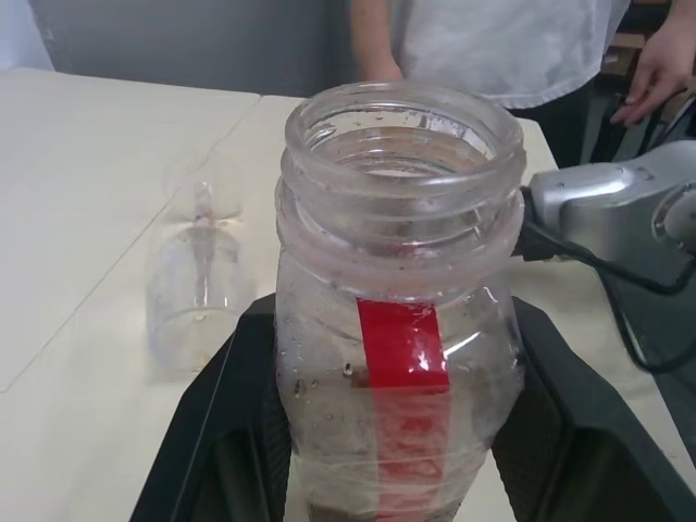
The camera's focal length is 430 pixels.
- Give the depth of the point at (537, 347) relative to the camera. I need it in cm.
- Approximately 7 centimeters.
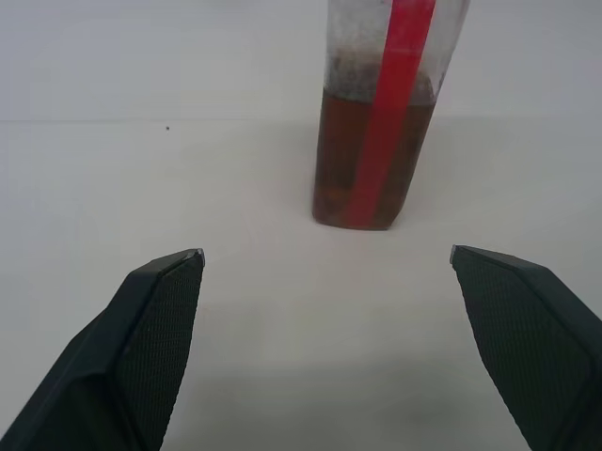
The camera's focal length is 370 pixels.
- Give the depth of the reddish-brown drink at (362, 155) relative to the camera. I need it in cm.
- Approximately 15 centimeters.
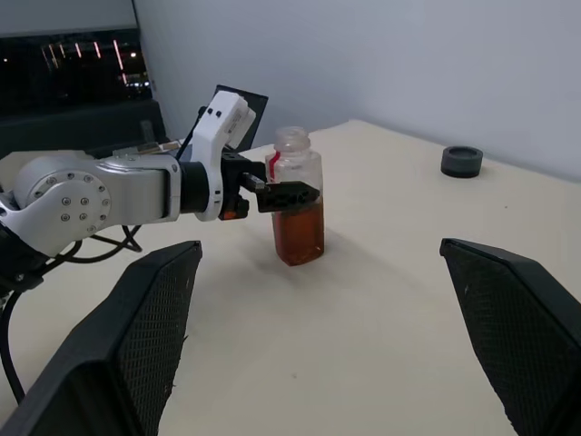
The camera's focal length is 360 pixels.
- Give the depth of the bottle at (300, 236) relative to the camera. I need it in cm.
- Approximately 40 centimeters.
